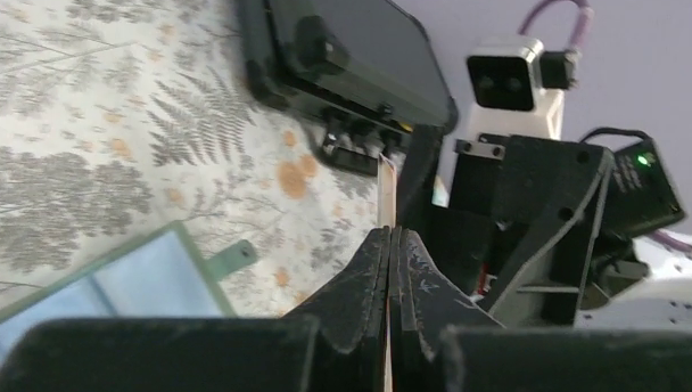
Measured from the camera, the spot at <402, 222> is 0.274m away.
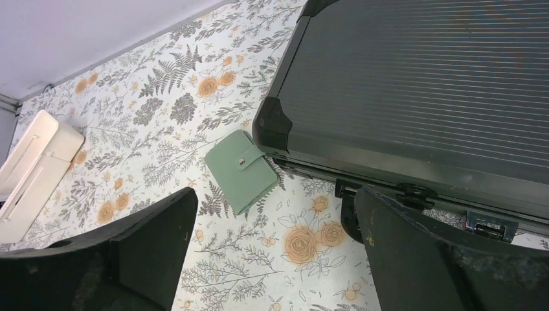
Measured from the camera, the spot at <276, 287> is 0.339m away.
